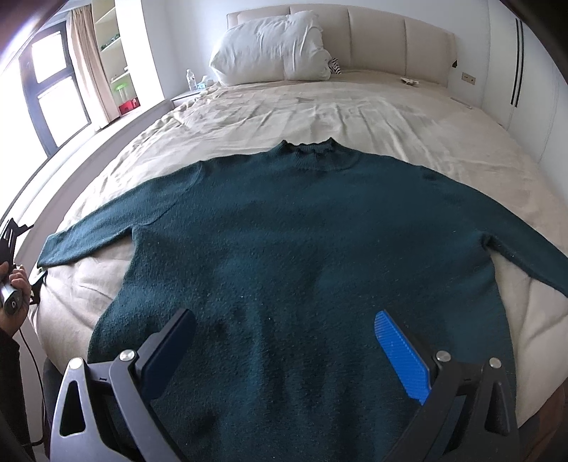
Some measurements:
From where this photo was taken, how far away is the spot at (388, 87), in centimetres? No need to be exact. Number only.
81
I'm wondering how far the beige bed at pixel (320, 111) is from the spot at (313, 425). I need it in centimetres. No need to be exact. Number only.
65
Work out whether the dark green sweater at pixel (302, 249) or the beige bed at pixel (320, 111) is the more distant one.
beige bed
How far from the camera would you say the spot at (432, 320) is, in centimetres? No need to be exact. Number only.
16
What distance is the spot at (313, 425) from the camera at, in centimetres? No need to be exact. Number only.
12
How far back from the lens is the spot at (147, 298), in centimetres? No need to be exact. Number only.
19
